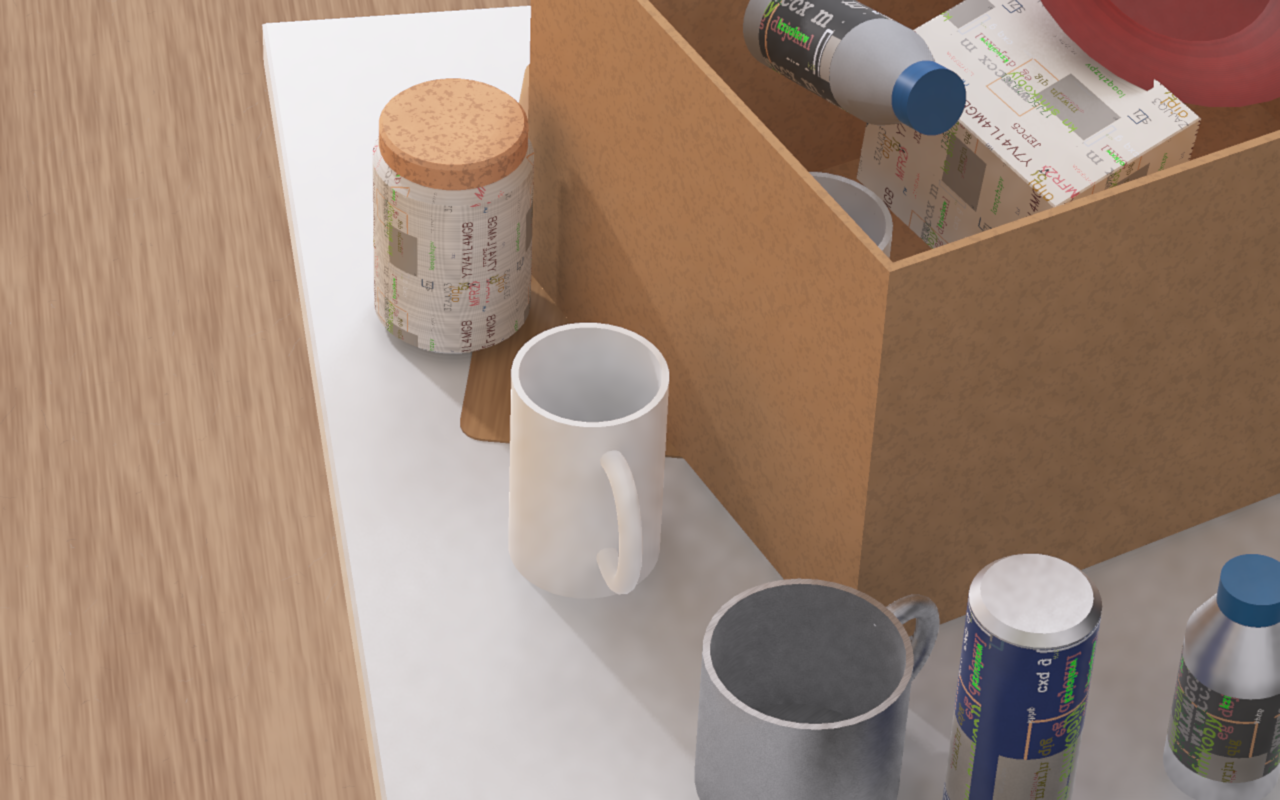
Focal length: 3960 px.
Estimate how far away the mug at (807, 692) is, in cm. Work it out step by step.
Actual span ≈ 8.5 cm
Edge pixels: (700, 685), (908, 699)
Span in pixels = √((908 - 700)² + (699 - 685)²) = 208 px
Depth = focal length × actual span / span in pixels = 3960 × 8.5 / 208 = 161.8 cm
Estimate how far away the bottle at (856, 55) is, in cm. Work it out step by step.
Actual span ≈ 4.4 cm
Edge pixels: (832, 102), (879, 13)
Span in pixels = √((879 - 832)² + (102 - 13)²) = 101 px
Depth = focal length × actual span / span in pixels = 3960 × 4.4 / 101 = 172.5 cm
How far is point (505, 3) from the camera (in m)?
3.649
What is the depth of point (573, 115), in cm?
180.9
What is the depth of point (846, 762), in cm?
160.8
